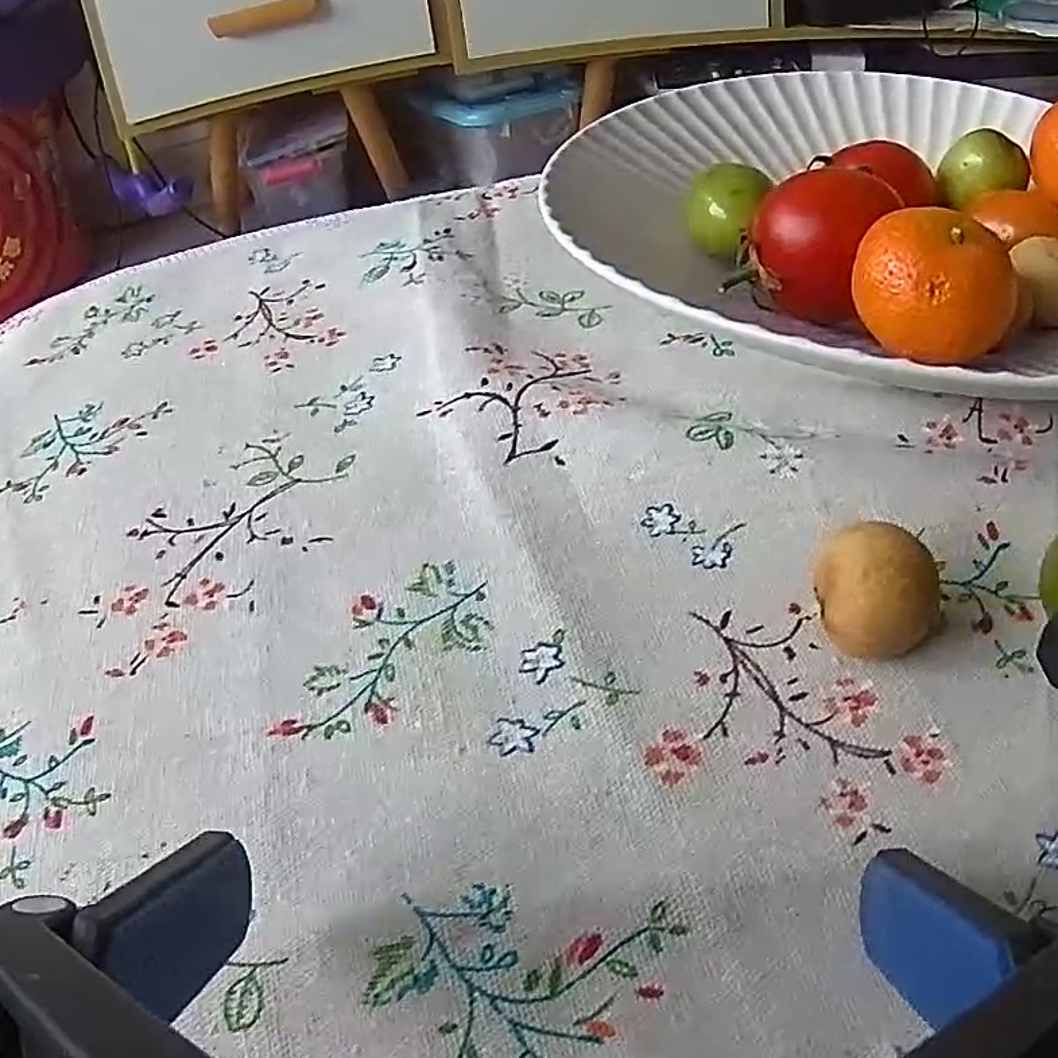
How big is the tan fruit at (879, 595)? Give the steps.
Actual size ~ 2.5 cm
Opposite edges: (861, 522), (895, 657)
Size in the image = sqrt((895 - 861)**2 + (657 - 522)**2) = 139 px
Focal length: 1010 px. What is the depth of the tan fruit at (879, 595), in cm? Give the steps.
Depth = focal length * actual size / size in the image = 1010 * 2.5 / 139 = 18.2 cm
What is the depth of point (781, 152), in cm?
29.7
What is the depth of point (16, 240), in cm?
104.0
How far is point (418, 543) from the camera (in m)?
0.218
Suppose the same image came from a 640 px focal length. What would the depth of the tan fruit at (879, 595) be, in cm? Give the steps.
Depth = focal length * actual size / size in the image = 640 * 2.5 / 139 = 11.5 cm
